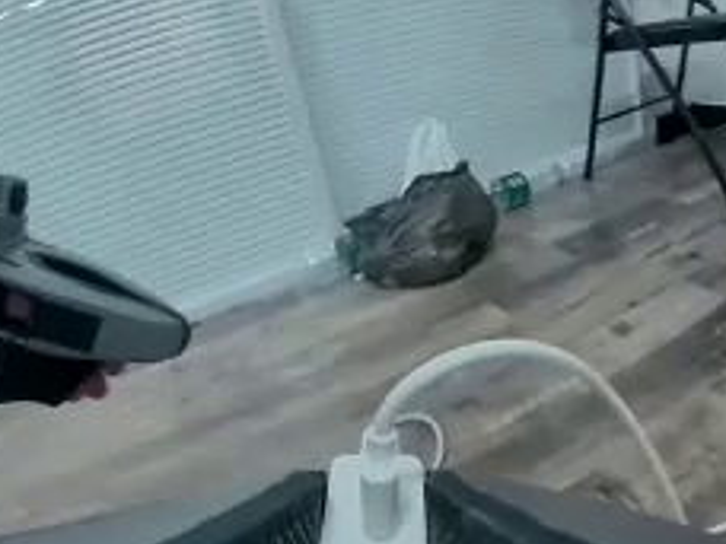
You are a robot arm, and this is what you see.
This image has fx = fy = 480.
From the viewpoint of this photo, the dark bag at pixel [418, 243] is 100 cm away.
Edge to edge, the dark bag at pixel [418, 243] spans 20 cm.
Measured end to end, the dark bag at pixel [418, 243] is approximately 32 cm.
